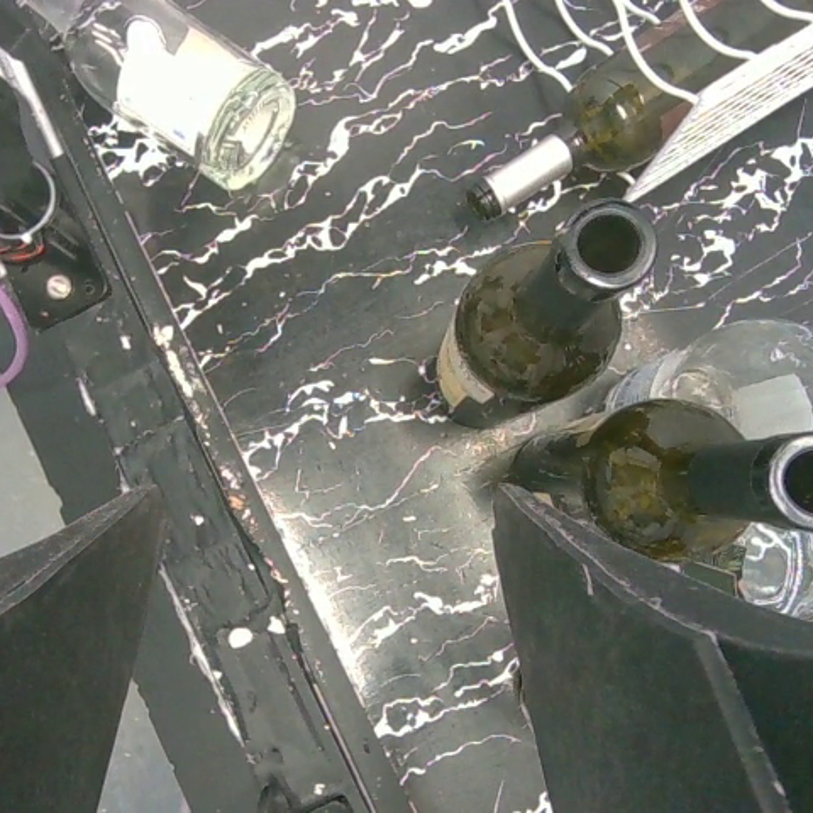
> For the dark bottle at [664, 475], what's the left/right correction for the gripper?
Right 133 mm
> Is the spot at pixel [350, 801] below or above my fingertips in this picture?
Below
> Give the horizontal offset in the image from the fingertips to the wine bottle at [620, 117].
Right 190 mm
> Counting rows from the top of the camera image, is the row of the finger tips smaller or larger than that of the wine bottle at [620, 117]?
Larger
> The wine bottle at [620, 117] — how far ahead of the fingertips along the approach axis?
347 mm
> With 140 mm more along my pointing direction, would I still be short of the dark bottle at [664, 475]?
No
